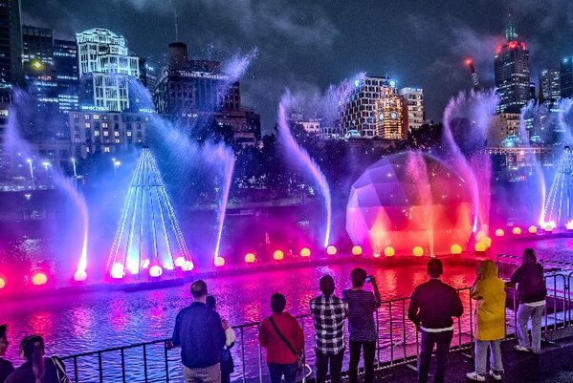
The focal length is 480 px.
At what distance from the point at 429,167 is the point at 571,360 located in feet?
49.6

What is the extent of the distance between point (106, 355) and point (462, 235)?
661 inches

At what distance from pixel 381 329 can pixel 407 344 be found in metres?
1.84

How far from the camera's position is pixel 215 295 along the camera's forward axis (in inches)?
674

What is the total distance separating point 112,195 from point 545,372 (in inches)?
2871

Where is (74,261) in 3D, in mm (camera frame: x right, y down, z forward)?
(-12542, 4170, 29171)

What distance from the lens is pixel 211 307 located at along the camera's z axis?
6062 millimetres

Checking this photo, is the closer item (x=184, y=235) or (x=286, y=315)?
(x=286, y=315)

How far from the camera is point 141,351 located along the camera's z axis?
37.8 ft

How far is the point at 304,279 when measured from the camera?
1913 cm

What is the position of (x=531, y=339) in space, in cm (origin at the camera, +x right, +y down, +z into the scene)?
(450, 272, 853)

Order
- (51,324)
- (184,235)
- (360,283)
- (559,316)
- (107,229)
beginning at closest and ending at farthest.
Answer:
(360,283), (559,316), (51,324), (184,235), (107,229)

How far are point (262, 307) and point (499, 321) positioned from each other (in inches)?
363

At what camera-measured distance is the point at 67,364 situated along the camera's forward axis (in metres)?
10.8

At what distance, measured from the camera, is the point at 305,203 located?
236 ft

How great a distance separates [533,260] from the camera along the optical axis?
26.2 feet

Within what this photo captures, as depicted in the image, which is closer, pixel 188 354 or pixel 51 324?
pixel 188 354

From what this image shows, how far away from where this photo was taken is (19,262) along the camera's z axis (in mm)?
30941

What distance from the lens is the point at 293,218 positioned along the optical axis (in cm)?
5963

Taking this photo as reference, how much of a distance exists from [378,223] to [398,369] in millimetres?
14504

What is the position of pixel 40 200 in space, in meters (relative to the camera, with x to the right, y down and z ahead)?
(-31.63, 1.18, 64.01)

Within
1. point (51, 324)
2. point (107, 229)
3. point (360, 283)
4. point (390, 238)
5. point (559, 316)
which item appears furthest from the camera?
point (107, 229)

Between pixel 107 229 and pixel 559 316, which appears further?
pixel 107 229
